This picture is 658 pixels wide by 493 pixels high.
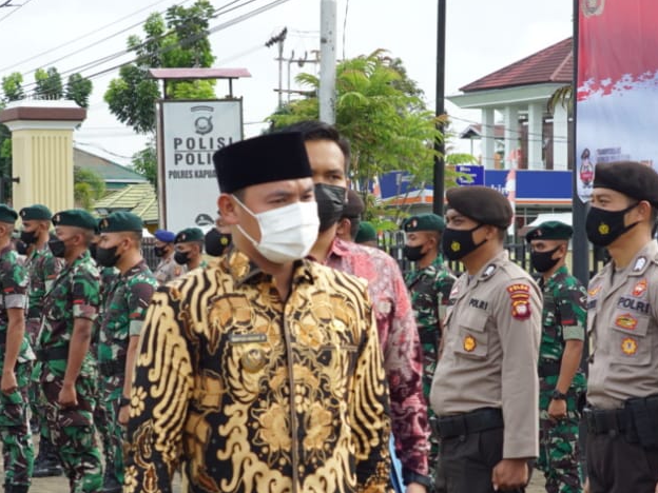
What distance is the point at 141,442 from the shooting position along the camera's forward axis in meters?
3.79

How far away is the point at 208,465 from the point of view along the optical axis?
151 inches

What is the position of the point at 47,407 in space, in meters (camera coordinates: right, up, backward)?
(-1.80, -1.03, -10.75)

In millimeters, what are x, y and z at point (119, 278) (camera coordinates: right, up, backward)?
(-1322, -205, -10635)

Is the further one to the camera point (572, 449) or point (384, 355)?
point (572, 449)

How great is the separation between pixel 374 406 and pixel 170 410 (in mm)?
552

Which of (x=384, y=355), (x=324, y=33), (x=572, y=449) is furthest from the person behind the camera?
(x=324, y=33)

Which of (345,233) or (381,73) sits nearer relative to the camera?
(345,233)

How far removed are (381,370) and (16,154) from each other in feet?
63.2

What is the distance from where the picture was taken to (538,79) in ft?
189

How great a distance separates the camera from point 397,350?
18.6 ft

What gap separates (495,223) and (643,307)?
888 mm

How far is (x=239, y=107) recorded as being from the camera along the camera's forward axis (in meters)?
16.3

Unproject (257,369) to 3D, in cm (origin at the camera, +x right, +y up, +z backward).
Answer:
(-16, -28, -384)

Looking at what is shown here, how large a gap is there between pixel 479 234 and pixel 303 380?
286 cm

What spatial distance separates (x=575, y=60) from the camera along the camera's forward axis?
1540 centimetres

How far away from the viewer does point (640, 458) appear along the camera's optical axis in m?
5.77

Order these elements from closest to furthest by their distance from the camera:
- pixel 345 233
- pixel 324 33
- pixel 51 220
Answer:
pixel 345 233, pixel 51 220, pixel 324 33

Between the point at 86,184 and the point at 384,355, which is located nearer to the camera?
the point at 384,355

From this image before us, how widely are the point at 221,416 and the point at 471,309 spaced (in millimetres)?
2851

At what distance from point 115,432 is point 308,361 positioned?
725cm

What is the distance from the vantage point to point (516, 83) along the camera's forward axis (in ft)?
192

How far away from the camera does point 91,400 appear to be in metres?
10.7
